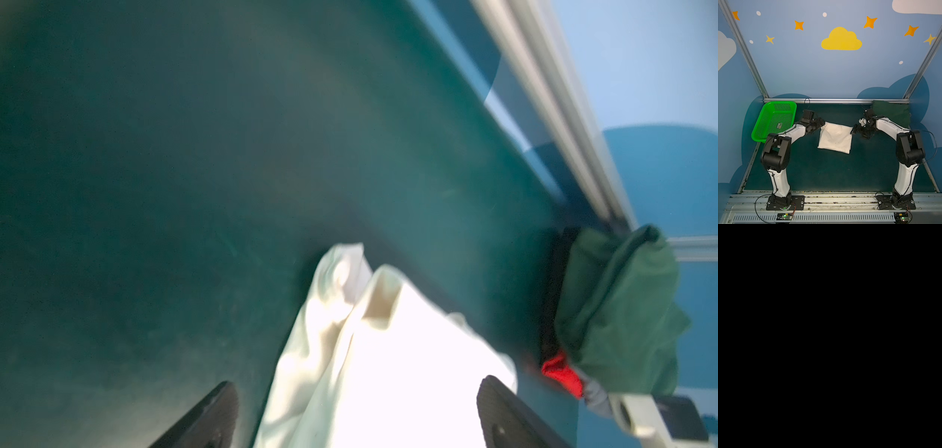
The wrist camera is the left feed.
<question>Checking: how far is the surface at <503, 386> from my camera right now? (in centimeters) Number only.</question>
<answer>8.1</answer>
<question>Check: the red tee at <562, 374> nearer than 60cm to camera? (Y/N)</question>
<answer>Y</answer>
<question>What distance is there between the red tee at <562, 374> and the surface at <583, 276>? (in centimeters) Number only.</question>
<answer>14.6</answer>
